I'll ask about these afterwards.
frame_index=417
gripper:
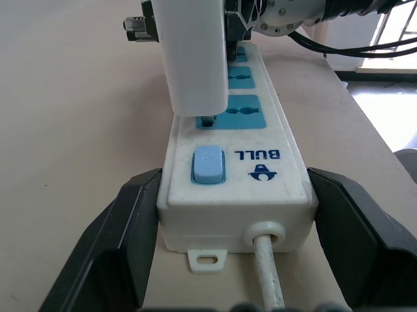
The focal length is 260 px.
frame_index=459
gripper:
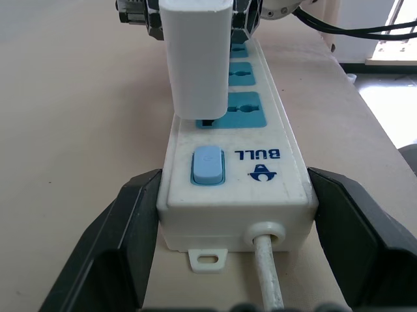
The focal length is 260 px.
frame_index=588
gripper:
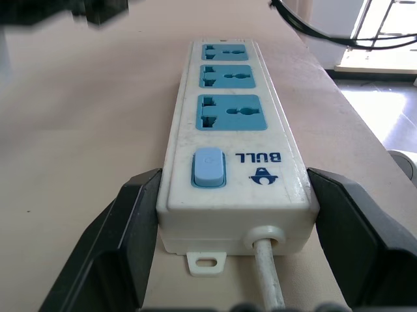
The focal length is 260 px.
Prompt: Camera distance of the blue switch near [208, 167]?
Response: 9.6 cm

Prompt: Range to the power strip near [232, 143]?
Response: 11.1 cm

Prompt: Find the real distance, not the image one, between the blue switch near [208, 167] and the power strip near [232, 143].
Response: 2.1 cm

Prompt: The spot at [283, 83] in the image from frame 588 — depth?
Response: 23.6 cm

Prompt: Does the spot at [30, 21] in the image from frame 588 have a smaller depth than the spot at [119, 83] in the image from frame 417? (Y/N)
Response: Y

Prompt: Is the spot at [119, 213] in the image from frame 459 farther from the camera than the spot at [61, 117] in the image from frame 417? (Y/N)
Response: N

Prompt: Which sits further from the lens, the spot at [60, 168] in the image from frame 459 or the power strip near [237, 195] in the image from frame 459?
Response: the spot at [60, 168] in the image from frame 459

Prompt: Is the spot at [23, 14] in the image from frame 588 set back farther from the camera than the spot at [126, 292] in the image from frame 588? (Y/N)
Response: Y

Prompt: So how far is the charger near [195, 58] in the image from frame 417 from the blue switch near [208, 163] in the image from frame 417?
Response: 3.8 cm

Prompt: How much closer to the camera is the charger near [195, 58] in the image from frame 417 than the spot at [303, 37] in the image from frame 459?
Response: 21.7 cm

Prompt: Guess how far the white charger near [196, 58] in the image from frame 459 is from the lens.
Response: 8.7 cm

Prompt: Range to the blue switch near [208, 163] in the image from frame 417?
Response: 9.9 cm

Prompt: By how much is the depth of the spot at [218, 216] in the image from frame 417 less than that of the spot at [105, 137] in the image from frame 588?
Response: 7.3 cm

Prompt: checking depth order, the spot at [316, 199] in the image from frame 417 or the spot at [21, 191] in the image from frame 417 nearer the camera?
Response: the spot at [316, 199] in the image from frame 417

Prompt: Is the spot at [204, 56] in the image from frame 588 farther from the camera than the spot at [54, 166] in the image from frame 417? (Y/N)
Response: Y

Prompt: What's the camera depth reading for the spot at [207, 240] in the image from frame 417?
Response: 10.2 cm

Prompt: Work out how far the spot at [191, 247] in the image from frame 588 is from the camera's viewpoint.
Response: 10.2 cm

